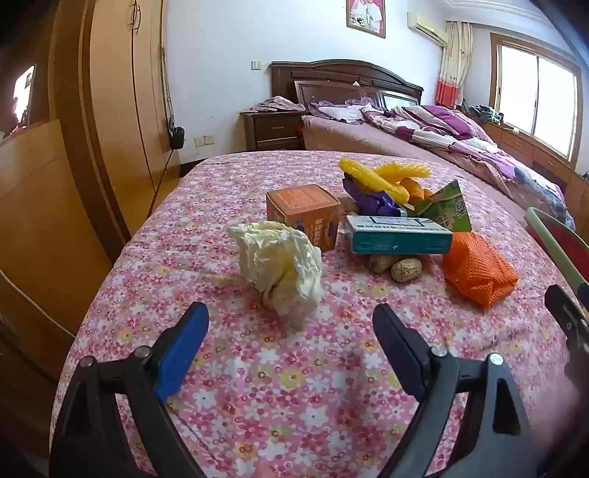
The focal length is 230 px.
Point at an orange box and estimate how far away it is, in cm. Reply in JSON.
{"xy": [304, 213], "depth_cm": 16.0}
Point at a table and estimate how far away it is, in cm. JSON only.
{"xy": [295, 386], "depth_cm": 10.5}
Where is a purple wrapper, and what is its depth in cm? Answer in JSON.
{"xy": [372, 200], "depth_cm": 21.3}
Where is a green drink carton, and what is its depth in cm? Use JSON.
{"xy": [451, 206], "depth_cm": 19.2}
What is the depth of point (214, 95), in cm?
155.9
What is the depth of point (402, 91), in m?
2.13
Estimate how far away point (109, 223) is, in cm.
39.6
